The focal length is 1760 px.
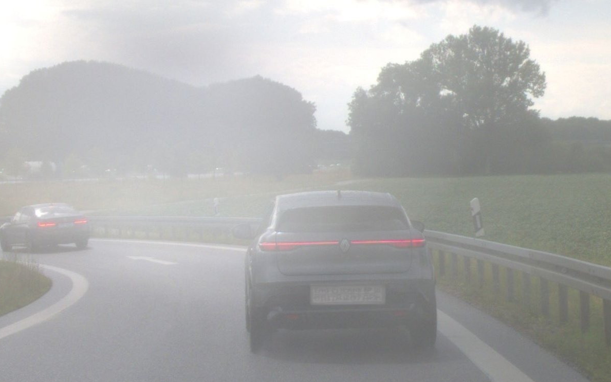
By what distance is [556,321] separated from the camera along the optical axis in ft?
63.6

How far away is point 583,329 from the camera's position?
18506mm

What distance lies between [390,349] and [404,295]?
19.1 inches

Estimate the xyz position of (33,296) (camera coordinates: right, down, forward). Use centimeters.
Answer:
(-421, 162, 2738)

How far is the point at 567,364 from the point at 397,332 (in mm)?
1494

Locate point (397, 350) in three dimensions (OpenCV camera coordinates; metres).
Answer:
(0.81, 1.39, 15.41)

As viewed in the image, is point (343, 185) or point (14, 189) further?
point (14, 189)

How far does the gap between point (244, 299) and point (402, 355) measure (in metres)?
1.46

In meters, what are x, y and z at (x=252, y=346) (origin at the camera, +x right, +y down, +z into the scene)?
(-0.47, 1.35, 15.38)

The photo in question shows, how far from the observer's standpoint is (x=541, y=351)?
51.9ft

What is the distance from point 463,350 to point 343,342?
3.44ft

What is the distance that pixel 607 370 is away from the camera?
1436 cm

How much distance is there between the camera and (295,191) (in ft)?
50.7

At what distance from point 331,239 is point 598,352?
2704mm

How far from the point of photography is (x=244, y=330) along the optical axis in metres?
15.4

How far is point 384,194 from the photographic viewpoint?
607 inches

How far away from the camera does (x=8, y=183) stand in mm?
25262

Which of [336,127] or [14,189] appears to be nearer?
[336,127]

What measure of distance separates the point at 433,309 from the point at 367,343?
654mm

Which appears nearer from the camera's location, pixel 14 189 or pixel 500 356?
pixel 500 356

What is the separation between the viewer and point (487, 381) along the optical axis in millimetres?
15329
